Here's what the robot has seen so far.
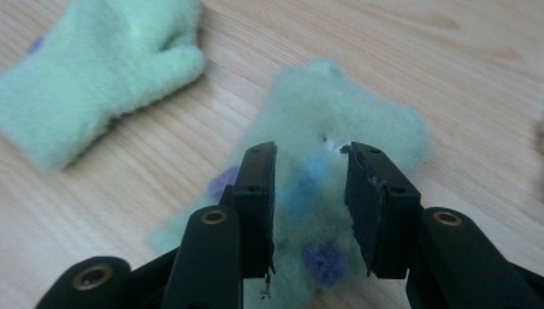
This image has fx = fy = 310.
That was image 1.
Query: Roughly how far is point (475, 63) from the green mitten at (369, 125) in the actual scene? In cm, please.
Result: I get 11 centimeters.
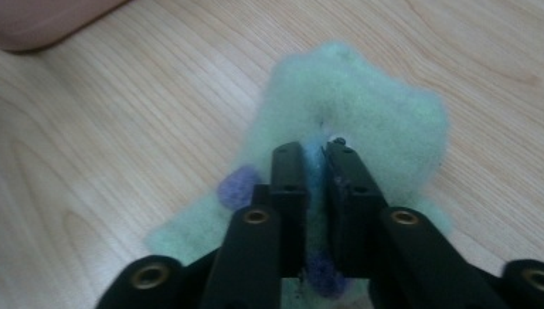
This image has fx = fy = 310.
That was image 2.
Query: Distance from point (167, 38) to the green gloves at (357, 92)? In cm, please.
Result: Somewhere around 13 centimeters.
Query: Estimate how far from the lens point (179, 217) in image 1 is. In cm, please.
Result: 13 centimeters, roughly.
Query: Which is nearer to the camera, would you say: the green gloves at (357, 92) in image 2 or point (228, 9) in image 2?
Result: The green gloves at (357, 92) in image 2, by the look of it.
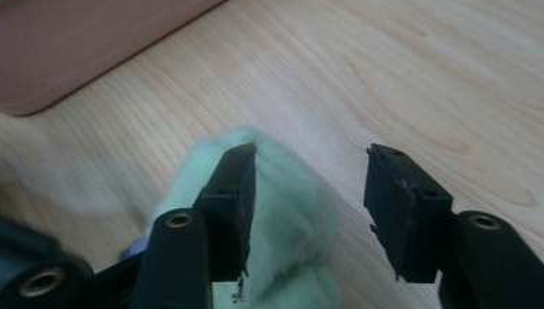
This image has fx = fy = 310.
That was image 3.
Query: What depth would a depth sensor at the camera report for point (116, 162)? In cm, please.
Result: The depth is 19 centimeters.
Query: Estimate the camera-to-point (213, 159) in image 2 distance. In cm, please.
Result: Around 15 centimeters.
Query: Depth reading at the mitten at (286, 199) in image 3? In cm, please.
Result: Depth: 14 centimeters.
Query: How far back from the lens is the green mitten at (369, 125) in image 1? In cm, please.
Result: It's about 10 centimeters away.
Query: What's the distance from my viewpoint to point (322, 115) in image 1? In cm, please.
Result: Looks like 12 centimeters.
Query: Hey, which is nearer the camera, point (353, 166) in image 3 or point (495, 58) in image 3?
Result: Closer: point (353, 166) in image 3
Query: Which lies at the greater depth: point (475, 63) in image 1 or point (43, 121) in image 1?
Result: Point (475, 63) in image 1 sits farther back.
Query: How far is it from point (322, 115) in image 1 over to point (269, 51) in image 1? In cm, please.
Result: They're about 7 centimeters apart.
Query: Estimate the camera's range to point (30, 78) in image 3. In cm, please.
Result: Somewhere near 19 centimeters.
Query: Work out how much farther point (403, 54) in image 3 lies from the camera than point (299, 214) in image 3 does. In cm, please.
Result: Point (403, 54) in image 3 is farther by 8 centimeters.
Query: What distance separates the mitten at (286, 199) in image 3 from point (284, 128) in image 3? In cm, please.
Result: I'd say 7 centimeters.
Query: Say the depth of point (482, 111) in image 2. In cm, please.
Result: I'd estimate 16 centimeters.
